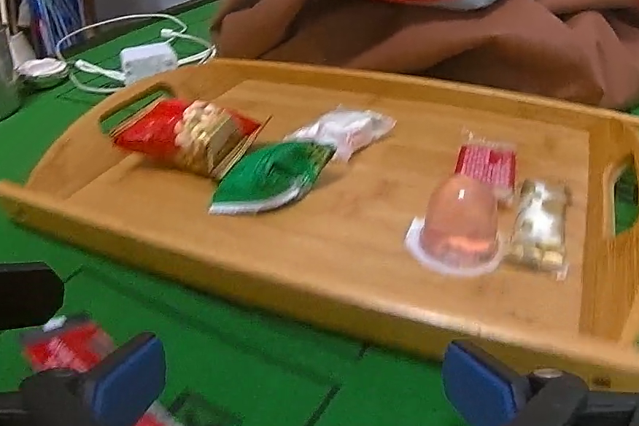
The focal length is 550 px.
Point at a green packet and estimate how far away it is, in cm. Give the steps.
Pixel: (273, 176)
Opposite edges: (215, 190), (325, 164)
Span in pixels = √((325 - 215)² + (190 - 164)²) = 113 px
Real span ≈ 6.3 cm
Depth = focal length × real span / span in pixels = 550 × 6.3 / 113 = 30.7 cm
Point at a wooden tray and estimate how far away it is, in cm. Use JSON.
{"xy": [338, 291], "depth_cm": 21.3}
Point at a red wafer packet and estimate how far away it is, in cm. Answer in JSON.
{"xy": [75, 343], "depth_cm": 20.9}
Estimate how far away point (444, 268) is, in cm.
24.7
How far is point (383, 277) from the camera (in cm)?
24.7
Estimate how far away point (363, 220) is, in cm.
28.4
